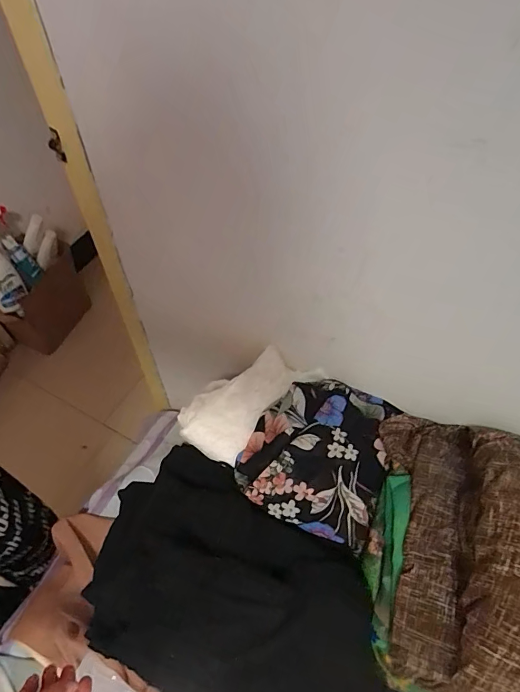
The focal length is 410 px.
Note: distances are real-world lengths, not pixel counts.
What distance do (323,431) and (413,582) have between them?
16.9 cm

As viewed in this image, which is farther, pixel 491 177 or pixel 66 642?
pixel 66 642

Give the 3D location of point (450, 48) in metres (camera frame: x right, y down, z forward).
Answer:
(0.062, -0.093, 0.168)

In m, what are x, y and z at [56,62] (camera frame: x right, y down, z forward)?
(-0.174, -0.228, 0.407)

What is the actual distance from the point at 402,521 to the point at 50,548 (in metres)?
0.709

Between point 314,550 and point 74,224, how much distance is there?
1.318 meters

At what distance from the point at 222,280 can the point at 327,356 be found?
142 millimetres

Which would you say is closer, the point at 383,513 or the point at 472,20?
the point at 472,20

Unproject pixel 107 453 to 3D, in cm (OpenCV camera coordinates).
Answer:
(-48.9, 35.6, 125.3)

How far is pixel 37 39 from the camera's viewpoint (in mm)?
402

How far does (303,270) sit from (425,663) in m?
0.350

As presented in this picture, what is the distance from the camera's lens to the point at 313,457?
41.6cm

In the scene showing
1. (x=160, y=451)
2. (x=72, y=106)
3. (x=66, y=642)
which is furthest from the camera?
(x=160, y=451)

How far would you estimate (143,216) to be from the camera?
18.68 inches

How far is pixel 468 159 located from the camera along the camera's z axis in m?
0.248

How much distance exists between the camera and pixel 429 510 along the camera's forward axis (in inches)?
14.51

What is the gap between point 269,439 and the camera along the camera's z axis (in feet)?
1.400

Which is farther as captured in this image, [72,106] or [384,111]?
[72,106]

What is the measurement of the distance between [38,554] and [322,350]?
0.690m

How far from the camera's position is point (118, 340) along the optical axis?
149.2 cm

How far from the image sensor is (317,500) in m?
0.397

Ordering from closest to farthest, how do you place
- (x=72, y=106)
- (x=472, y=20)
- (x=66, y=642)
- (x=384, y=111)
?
(x=472, y=20), (x=384, y=111), (x=72, y=106), (x=66, y=642)

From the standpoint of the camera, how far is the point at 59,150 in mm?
481
